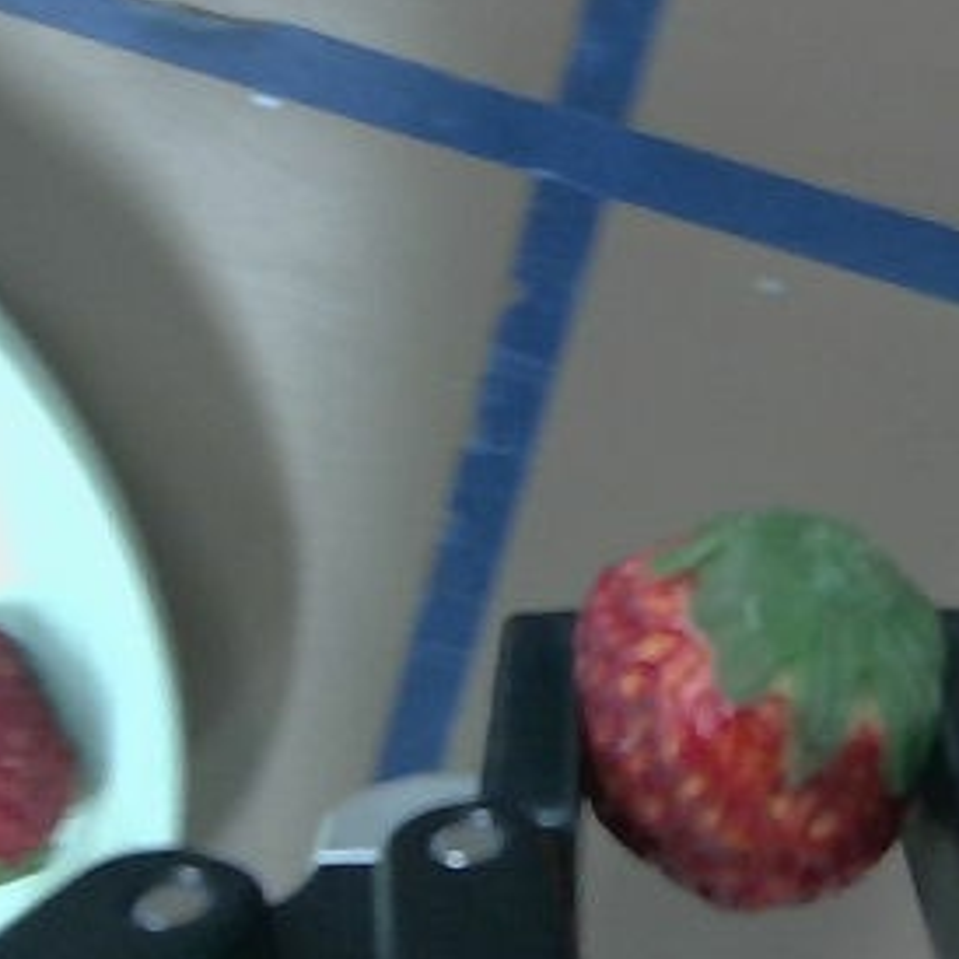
[request] I need the width of the strawberry at column 757, row 663.
A) 50 mm
B) 29 mm
[reply] B)
[request] distance camera the strawberry at column 757, row 663
A) 128 mm
B) 82 mm
[reply] A)
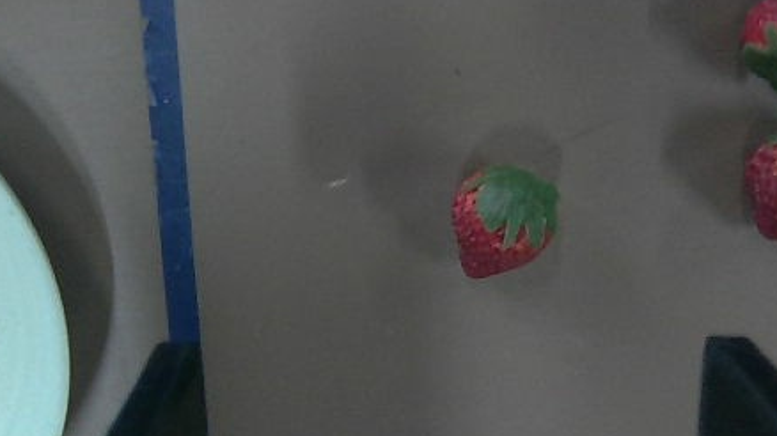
[request] distance camera the strawberry at column 504, row 211
A) 236 mm
B) 359 mm
[reply] A)
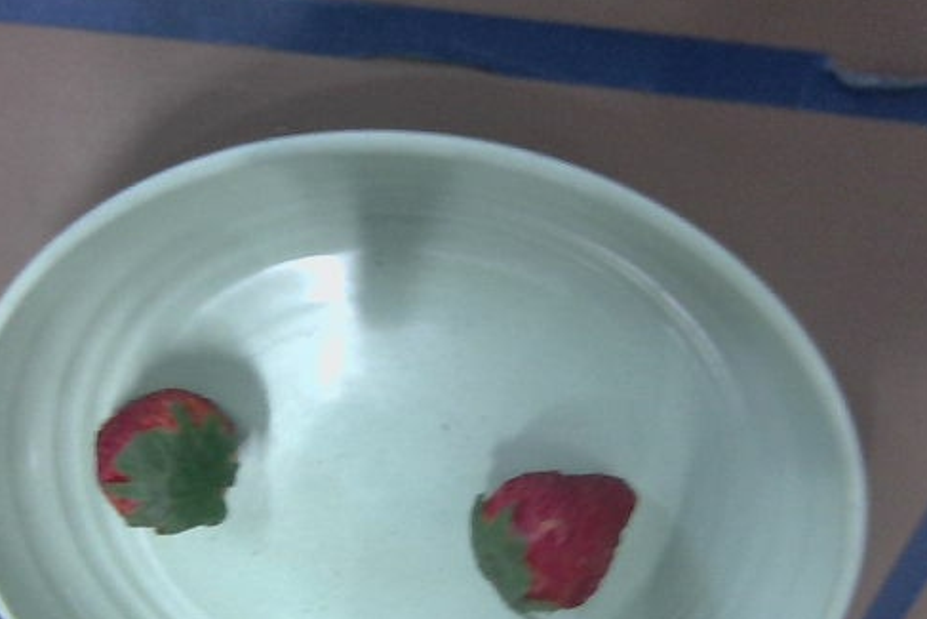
[request] distance camera the strawberry at column 545, row 532
A) 100 mm
B) 704 mm
C) 192 mm
D) 367 mm
[reply] C)
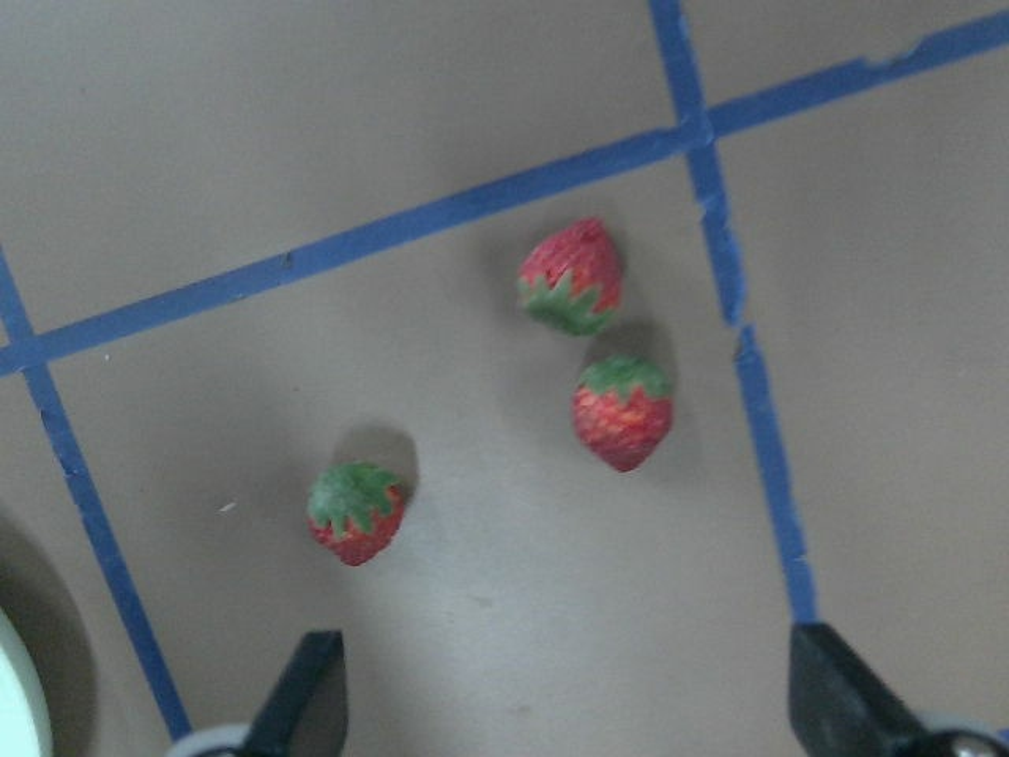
[request] distance camera the strawberry at column 621, row 402
A) 217 mm
B) 308 mm
C) 439 mm
D) 152 mm
[reply] A)
